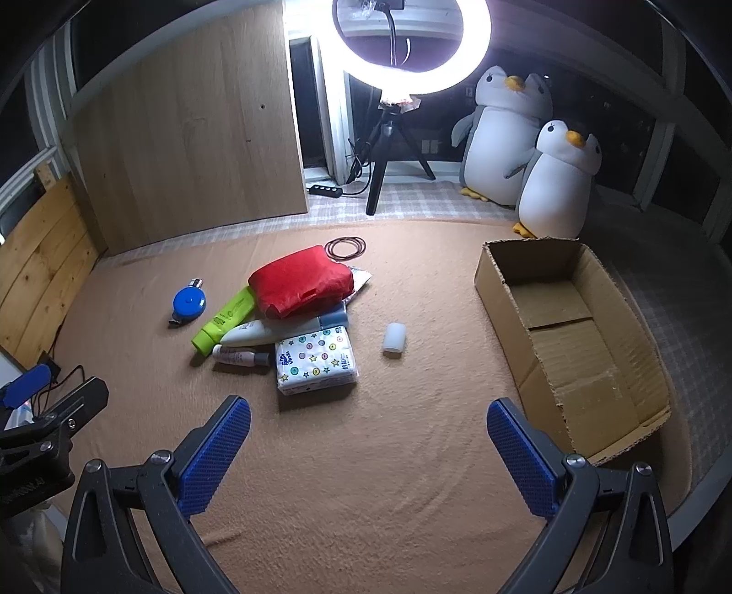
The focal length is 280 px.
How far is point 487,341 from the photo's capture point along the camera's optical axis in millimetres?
290

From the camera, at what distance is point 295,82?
0.385 m

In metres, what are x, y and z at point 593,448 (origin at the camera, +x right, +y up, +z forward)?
(0.231, -0.134, 0.196)

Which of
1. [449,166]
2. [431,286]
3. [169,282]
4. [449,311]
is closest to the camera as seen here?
[449,311]

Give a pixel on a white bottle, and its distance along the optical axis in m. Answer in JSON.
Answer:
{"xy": [256, 334], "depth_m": 0.276}

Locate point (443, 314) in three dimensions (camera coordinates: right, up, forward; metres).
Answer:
(0.087, 0.003, 0.316)

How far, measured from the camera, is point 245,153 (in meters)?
0.385

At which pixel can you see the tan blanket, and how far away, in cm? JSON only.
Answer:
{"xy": [366, 480], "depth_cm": 21.5}

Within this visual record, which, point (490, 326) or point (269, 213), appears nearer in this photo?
point (490, 326)

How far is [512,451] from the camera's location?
3.16 inches

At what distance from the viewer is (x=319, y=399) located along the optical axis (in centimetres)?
26.4

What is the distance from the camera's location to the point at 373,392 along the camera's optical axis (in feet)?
0.871

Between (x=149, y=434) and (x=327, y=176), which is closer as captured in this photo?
(x=149, y=434)

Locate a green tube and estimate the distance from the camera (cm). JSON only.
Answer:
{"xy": [224, 320], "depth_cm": 31.0}

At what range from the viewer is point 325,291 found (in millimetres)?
273

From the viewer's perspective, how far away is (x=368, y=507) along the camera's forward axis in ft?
0.656

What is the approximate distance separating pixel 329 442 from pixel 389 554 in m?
0.118

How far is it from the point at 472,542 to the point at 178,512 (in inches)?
9.23

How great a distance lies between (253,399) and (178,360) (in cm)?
13.0

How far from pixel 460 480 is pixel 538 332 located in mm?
188
